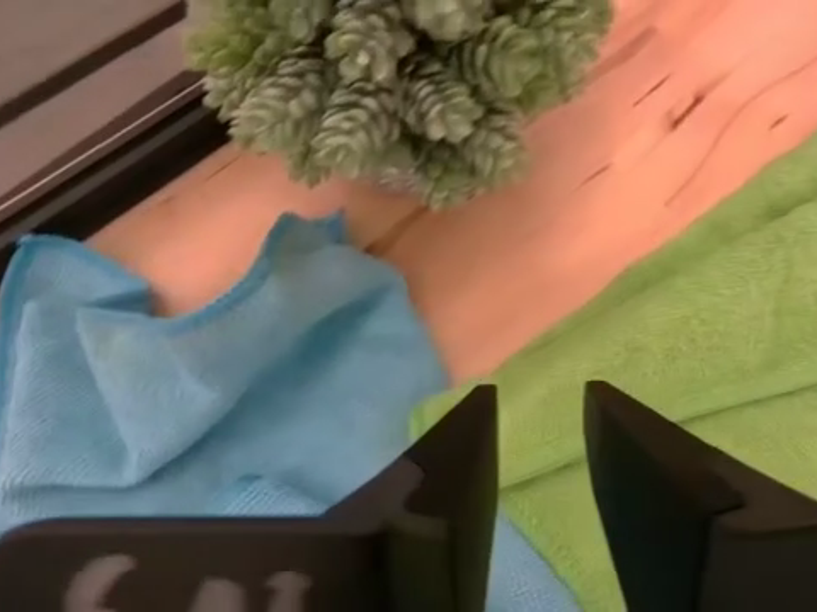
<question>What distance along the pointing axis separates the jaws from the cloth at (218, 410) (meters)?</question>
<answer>About 0.064 m.</answer>
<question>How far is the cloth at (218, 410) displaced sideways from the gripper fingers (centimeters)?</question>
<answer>That's 10.0 cm left.</answer>
